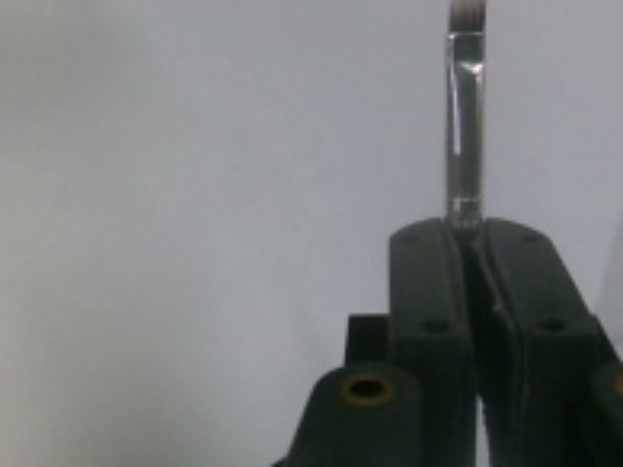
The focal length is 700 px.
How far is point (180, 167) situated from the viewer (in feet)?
0.921

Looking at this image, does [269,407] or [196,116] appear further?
[196,116]

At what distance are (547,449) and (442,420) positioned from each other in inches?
0.48

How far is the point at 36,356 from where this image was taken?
9.43 inches

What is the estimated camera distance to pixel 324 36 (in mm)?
316

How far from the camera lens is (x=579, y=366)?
0.069 metres

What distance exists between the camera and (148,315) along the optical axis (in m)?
0.242

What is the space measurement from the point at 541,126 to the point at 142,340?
0.166 meters

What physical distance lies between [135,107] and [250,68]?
51 millimetres

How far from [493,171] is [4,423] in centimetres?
18.3

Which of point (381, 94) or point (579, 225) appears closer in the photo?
point (579, 225)

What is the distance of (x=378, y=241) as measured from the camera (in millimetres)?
244

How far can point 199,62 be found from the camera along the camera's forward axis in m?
0.319

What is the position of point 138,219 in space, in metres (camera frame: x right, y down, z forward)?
(-0.063, -0.005, 0.268)

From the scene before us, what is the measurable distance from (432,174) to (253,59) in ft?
0.347

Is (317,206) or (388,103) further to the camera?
(388,103)

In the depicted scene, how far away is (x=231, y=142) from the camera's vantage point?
285 mm

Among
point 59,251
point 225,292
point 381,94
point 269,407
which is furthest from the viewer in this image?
point 381,94

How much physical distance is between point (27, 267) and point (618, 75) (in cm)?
24.0

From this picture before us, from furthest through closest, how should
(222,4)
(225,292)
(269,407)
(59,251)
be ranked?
(222,4) > (59,251) > (225,292) > (269,407)

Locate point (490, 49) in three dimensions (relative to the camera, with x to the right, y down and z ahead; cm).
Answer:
(7.8, -8.0, 29.4)

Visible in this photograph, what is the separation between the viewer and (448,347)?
0.236 feet

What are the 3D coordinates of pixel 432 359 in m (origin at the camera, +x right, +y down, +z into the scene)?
(0.013, 0.013, 0.073)
